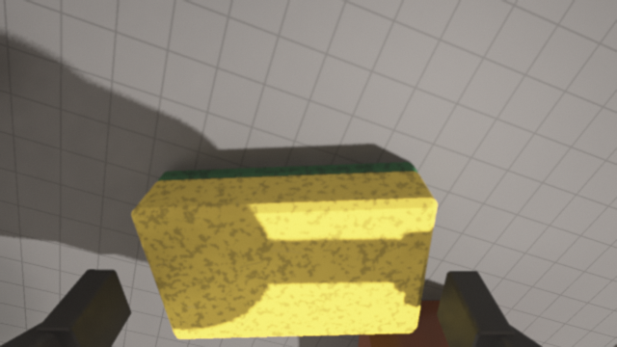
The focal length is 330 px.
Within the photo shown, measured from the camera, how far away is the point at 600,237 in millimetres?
131

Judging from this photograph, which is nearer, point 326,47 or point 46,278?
point 326,47

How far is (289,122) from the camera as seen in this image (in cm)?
10.9

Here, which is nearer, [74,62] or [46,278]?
[74,62]

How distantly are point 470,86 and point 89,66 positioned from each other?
117 millimetres

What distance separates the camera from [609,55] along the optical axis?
0.10 m

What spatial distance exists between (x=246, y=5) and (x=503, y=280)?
0.14 meters

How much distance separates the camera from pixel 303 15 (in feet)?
0.31

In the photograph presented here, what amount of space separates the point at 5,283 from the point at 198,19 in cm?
14.4

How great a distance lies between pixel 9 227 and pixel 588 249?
23.0 cm

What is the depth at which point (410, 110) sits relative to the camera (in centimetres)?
10.6

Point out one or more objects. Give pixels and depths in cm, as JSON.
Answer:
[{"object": "sponge", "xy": [288, 249], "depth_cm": 10.0}]

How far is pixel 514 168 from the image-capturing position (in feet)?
0.38

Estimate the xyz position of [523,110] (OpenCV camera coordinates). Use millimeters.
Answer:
(69, -20, 106)

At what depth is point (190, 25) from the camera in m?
0.10

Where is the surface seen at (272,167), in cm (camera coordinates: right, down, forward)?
(-1.3, -0.2, 11.5)

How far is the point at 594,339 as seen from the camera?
0.526ft

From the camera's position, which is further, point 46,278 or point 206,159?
point 46,278
